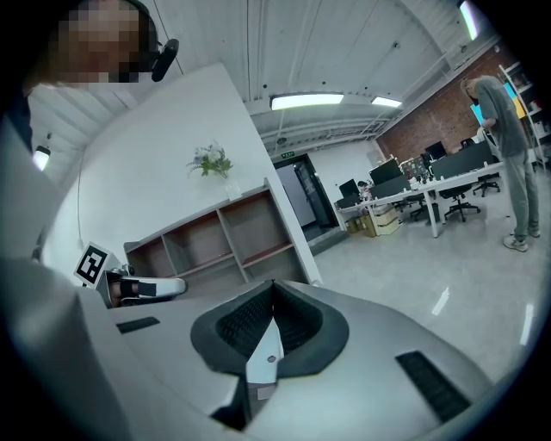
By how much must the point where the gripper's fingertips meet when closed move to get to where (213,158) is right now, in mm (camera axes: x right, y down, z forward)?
(-274, -330, 417)

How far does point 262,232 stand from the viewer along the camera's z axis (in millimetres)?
687

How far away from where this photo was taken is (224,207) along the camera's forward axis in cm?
56.0

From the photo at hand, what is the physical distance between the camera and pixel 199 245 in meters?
0.649

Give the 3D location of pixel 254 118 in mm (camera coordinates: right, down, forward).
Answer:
(-366, -1756, 1918)

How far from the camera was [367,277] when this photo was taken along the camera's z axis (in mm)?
1418

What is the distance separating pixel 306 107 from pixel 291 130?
60.8cm

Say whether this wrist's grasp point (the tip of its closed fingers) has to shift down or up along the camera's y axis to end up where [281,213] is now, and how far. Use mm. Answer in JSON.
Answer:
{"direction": "up", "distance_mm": 81}

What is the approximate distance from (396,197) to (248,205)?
2304 millimetres

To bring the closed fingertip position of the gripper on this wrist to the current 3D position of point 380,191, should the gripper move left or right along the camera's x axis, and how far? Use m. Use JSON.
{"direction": "right", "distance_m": 1.876}

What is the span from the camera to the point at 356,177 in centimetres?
358.9

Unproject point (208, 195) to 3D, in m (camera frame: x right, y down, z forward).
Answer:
(-0.369, -0.130, 0.670)

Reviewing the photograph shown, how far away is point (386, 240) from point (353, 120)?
3.107 m

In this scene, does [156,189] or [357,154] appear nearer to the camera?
[156,189]

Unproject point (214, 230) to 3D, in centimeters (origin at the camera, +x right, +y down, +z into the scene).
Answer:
(-32.8, 6.0, 66.6)

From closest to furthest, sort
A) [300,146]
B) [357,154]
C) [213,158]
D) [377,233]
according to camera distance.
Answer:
[213,158] → [377,233] → [300,146] → [357,154]

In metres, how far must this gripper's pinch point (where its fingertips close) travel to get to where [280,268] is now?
0.617

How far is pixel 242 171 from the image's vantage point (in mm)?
701

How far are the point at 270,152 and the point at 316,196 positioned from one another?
176.5 centimetres

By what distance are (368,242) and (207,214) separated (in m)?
2.863

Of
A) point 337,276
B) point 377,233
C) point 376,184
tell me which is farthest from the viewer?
point 377,233

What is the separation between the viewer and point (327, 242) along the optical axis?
10.268ft

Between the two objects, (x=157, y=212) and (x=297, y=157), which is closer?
(x=157, y=212)

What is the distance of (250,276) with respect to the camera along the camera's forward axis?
1.977 ft

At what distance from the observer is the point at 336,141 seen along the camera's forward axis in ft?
11.184

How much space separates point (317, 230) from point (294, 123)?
9.302 feet
